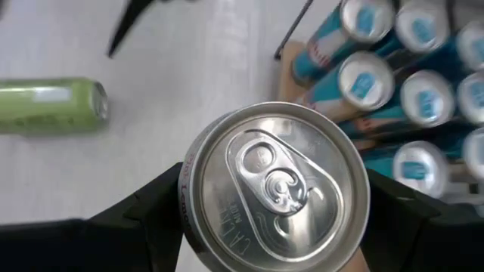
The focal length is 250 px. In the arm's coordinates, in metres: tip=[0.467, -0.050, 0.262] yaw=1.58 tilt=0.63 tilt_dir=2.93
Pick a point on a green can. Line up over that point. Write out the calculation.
Green can: pixel (48, 106)
Going straight down, the gripper lands at: (263, 177)
Gap right in the picture ≈ -0.201 m
Gap up in the picture ≈ 0.090 m
Picture right, in the arm's axes = (cos(yaw), sin(yaw)) = (cos(1.58), sin(1.58)) = (-0.009, 1.000)
Picture up, in the arm's axes = (-sin(yaw), cos(yaw)) = (-1.000, -0.009)
Move = gap right * picture right + gap up * picture up = -0.201 * (-0.009, 1.000) + 0.090 * (-1.000, -0.009) = (-0.088, -0.202) m
Goal = tip + move = (0.467, -0.050) + (-0.088, -0.202) = (0.379, -0.252) m
Distance to move = sqrt((-0.088)^2 + (-0.202)^2) = 0.220 m
Lined up already (within 0.02 m)? 0.220 >= 0.02, so no
